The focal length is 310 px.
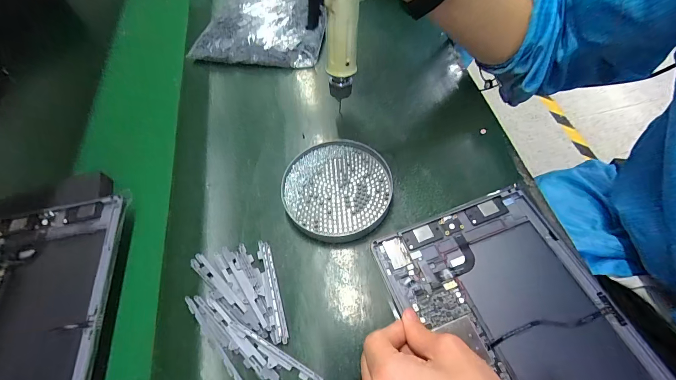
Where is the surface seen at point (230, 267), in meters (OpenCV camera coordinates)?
(-0.104, 0.075, 0.302)

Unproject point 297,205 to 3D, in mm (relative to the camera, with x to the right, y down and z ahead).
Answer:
(-42, 16, 328)

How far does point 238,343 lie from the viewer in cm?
26.6

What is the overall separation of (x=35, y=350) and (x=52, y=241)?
10.3 cm

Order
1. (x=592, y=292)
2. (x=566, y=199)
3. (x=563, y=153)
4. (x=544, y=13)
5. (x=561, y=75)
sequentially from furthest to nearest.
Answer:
(x=563, y=153) > (x=566, y=199) > (x=561, y=75) > (x=544, y=13) > (x=592, y=292)

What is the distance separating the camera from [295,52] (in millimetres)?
445

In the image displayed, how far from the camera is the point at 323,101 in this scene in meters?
0.418

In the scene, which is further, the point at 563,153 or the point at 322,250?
the point at 563,153

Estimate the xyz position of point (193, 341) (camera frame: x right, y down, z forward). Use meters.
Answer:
(-0.127, 0.133, 0.275)

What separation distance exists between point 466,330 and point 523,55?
0.291 m

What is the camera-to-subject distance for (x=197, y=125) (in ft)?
1.368

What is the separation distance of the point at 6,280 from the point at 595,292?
537mm

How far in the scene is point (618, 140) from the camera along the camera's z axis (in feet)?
3.587

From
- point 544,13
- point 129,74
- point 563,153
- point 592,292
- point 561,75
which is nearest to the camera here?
point 592,292

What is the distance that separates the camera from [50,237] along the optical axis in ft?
1.049

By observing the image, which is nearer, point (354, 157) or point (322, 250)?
point (322, 250)

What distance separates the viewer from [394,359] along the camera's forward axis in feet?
0.655

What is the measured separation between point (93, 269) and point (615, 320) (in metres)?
0.460

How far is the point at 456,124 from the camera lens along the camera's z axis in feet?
1.251

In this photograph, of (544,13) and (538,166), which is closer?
(544,13)

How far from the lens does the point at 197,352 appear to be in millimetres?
271

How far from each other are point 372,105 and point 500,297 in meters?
0.266

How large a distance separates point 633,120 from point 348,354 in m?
1.403
